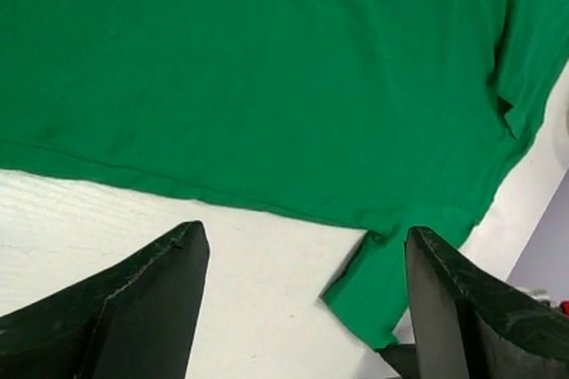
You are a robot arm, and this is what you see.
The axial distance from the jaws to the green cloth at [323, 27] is 0.156 meters.
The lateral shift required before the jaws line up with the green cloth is 0.004 meters right.
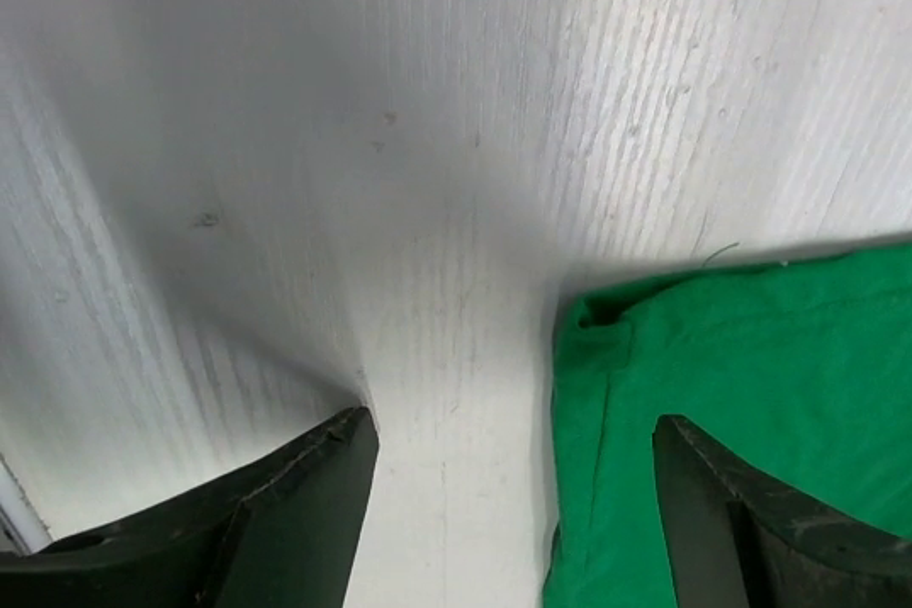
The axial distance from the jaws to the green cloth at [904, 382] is 0.042 meters.
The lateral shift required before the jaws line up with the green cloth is 0.125 meters right.
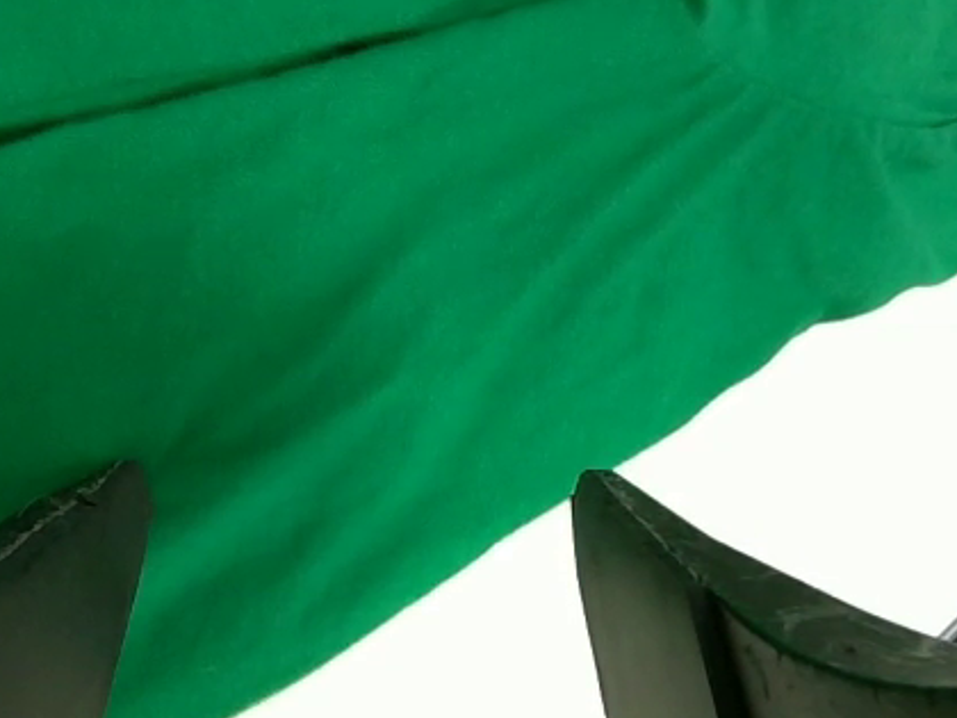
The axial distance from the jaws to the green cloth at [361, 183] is 0.044 meters.
